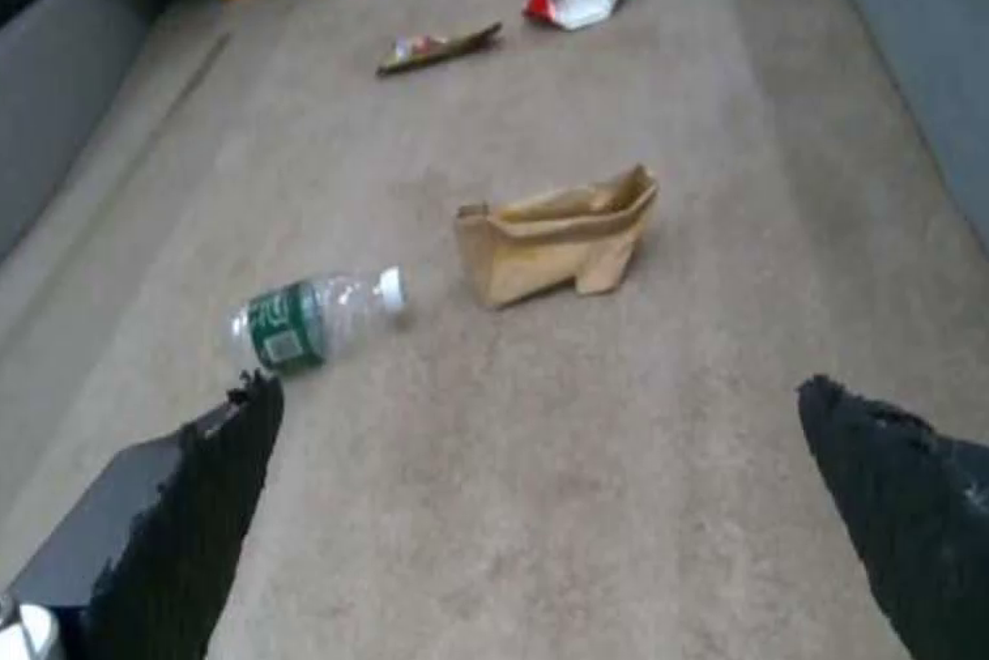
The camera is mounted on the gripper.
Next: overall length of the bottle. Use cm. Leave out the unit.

18.1

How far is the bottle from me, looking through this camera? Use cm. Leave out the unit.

61.6

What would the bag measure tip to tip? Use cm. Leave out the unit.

17.1

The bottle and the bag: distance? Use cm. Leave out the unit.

23.8

